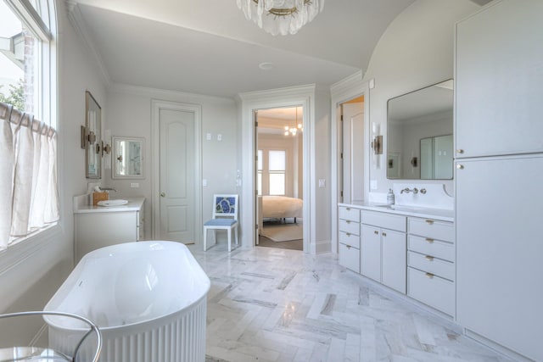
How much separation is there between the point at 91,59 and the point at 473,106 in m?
3.59

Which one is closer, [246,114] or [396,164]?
[396,164]

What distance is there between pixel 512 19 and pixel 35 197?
10.2 feet

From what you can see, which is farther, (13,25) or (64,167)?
(64,167)

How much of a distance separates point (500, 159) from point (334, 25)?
1958 millimetres

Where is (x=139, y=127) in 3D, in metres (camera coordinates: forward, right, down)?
(4.02, -2.05, -0.83)

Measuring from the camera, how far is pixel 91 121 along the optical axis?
2791 millimetres

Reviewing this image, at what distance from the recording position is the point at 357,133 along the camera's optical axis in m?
3.80

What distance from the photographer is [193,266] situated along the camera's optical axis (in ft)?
5.71

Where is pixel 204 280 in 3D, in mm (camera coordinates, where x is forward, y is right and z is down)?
(1452, -378, 556)

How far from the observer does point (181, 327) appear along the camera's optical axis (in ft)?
3.64

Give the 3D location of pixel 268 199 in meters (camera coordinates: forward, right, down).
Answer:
(6.15, -0.07, 0.44)

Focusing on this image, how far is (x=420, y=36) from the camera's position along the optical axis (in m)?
2.58

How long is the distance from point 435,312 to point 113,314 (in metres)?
2.42

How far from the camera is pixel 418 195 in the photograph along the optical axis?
2.63 metres

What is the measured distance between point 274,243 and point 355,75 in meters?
2.92

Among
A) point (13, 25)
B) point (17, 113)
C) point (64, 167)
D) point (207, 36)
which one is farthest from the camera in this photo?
point (207, 36)

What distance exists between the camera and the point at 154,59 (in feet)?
9.98

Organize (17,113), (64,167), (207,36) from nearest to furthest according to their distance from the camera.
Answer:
(17,113), (64,167), (207,36)

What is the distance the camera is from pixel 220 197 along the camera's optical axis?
14.5 ft

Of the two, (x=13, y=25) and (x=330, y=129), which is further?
(x=330, y=129)

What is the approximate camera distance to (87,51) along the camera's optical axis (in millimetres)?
2643

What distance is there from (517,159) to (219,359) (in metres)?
2.20
